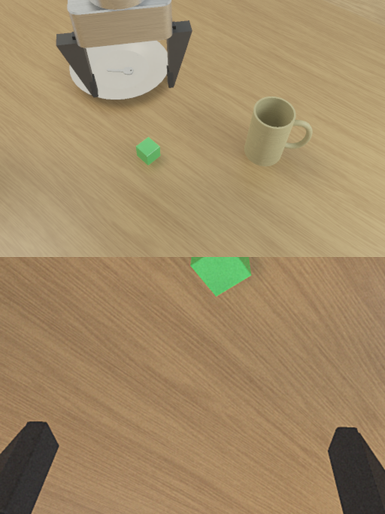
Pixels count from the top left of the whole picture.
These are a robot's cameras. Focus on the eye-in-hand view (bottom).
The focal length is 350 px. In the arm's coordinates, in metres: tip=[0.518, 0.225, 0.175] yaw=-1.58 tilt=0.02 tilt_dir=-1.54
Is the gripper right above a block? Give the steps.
Block: at (221, 260)
Spot straight below the gripper: (203, 261)
Offset right in the picture ≈ 0.012 m
Offset up in the picture ≈ 0.000 m
Picture right, in the arm's axes = (cos(yaw), sin(yaw)) = (cos(-1.58), sin(-1.58)) = (-0.009, -1.000)
Picture up, in the arm's axes = (-sin(yaw), cos(yaw)) = (1.000, -0.009)
Move = offset right * picture right + offset up * picture up = 0.012 * (-0.009, -1.000) + 0.000 * (1.000, -0.009) = (0.000, -0.012) m
Goal = tip + move = (0.518, 0.225) + (0.000, -0.012) = (0.518, 0.213) m
Distance to move = sqrt(0.000^2 + (-0.012)^2) = 0.012 m
Lined up (within 0.02 m)? 0.012 < 0.02, so yes
